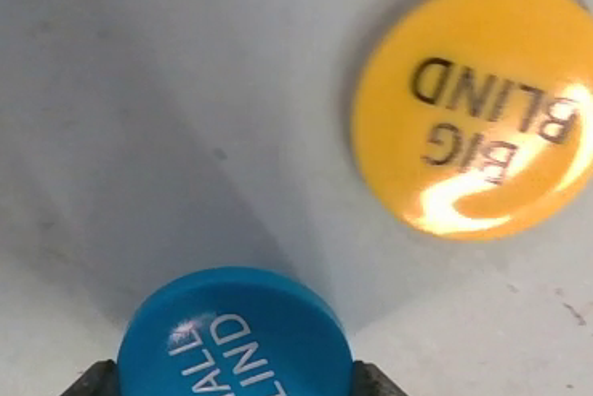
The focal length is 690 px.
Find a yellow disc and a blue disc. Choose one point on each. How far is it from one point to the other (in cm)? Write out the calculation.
Yellow disc: at (488, 93), depth: about 12.8 cm
Blue disc: at (233, 355), depth: about 14.2 cm
Difference in the image plane: about 6.9 cm
Depth difference = 14.2 - 12.8 = 1.4 cm
Straight-line distance = sqrt(difference in the image plane^2 + depth difference^2) = sqrt(6.9^2 + 1.4^2) = 7.0 cm
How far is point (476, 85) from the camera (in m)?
0.128
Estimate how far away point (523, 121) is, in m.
0.130
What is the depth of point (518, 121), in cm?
13.0
